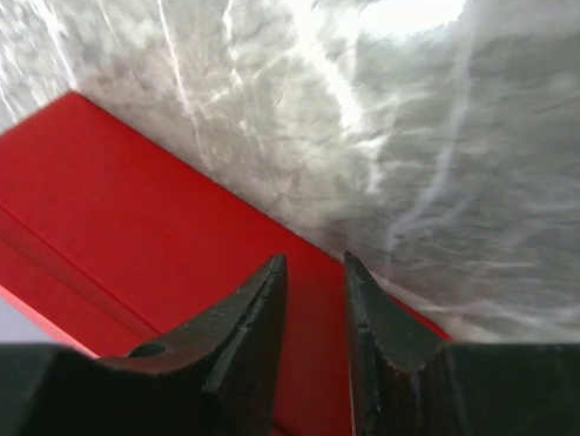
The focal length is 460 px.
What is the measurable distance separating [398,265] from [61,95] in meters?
0.15

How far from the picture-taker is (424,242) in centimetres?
12.4

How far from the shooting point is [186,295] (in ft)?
0.50

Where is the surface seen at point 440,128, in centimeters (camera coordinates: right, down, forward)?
(3.1, -1.8, 9.3)

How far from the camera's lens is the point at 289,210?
0.521ft

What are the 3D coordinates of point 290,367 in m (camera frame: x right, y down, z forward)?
(0.000, 0.045, 0.141)

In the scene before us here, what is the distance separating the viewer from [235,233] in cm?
16.8

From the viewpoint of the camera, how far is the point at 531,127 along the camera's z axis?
0.261 feet

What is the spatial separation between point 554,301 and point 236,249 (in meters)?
0.10

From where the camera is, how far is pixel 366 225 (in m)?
0.14

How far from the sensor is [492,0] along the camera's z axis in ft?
0.23

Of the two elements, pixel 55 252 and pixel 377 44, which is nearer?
pixel 377 44

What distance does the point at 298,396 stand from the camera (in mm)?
136

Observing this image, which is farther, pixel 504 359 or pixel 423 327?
pixel 423 327

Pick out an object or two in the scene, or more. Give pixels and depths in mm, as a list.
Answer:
- red lid [121, 222]: 165 mm

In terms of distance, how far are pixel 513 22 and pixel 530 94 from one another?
0.01 metres

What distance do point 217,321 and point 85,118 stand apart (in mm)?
134

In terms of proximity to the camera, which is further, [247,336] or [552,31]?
[247,336]
